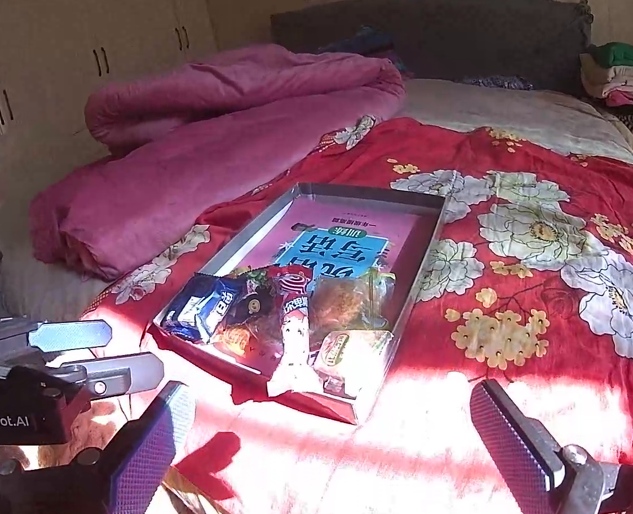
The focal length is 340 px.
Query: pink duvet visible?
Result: Yes.
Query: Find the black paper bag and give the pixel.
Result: I don't see any black paper bag in this image.
